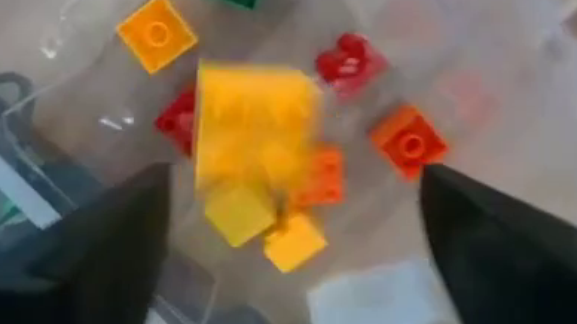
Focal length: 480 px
Facing the same way as the lens, would the small yellow block seen at <158, 37> be off to your right or left?
1) right 2) left
Answer: 2
In the camera image, which one lacks the other on its right side: the orange block seen at <406, 138> or the small yellow block seen at <158, 37>?
1) the orange block 2) the small yellow block
Answer: 1
